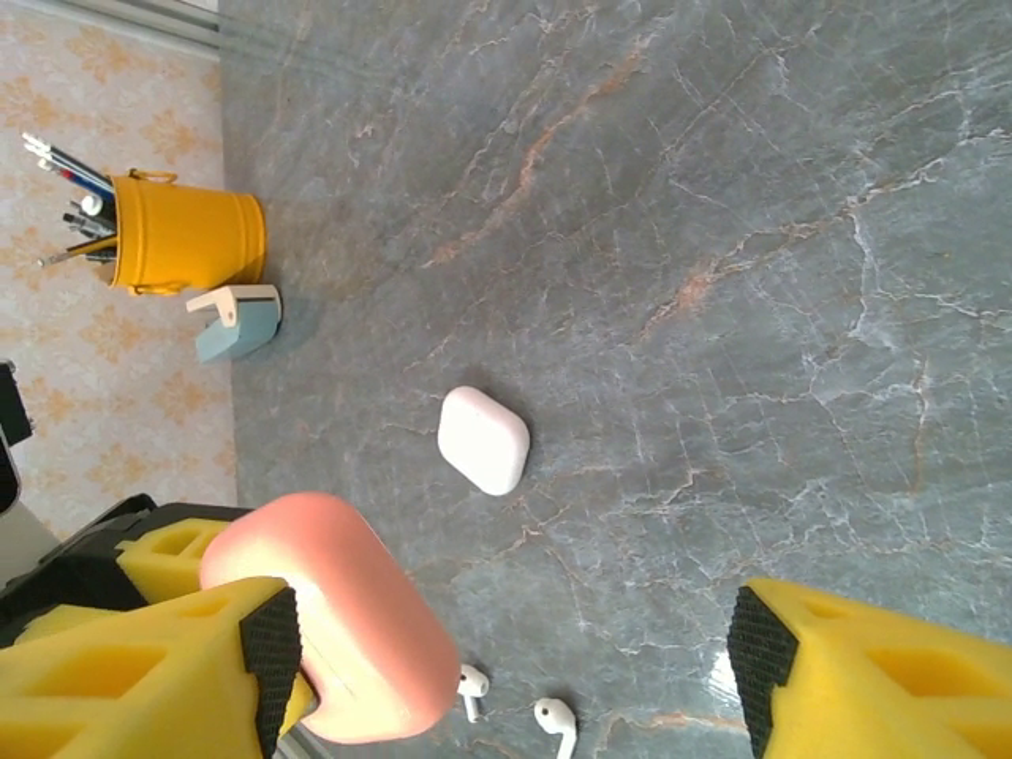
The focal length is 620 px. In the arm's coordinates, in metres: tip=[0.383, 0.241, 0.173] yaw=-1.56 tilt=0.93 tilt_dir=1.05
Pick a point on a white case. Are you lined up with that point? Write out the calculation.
White case: at (483, 440)
Where the gripper would land if lowered straight down: (883, 474)
Offset right in the picture ~ -0.175 m
Offset up in the picture ~ -0.006 m (as if seen from straight overhead; perspective puts the point's pixel above the landing spot)
Picture right, in the arm's axes = (cos(yaw), sin(yaw)) = (cos(-1.56), sin(-1.56)) = (0.011, -1.000)
Picture up, in the arm's axes = (-sin(yaw), cos(yaw)) = (1.000, 0.011)
Move = offset right * picture right + offset up * picture up = -0.175 * (0.011, -1.000) + (-0.006) * (1.000, 0.011) = (-0.008, 0.175) m
Goal = tip + move = (0.383, 0.241) + (-0.008, 0.175) = (0.375, 0.416) m
Distance to move = sqrt((-0.008)**2 + 0.175**2) = 0.175 m
Lined up (within 0.02 m)? 0.175 >= 0.02, so no
